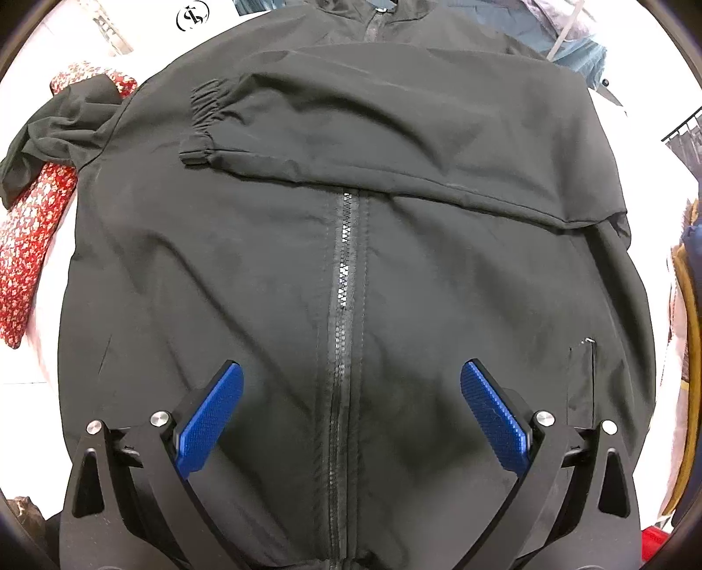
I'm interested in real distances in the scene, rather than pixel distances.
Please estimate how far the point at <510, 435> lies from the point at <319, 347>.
Best guess: 125 millimetres.
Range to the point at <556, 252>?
It's 165 millimetres away.
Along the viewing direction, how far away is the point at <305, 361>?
The point at <305, 361> sits about 167 millimetres away.
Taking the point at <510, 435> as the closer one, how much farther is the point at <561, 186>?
Roughly 93 millimetres farther from the camera.
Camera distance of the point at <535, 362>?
I'd say 157 millimetres.
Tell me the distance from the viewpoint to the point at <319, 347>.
Around 169 millimetres.
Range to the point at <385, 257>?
It's about 177 millimetres away.
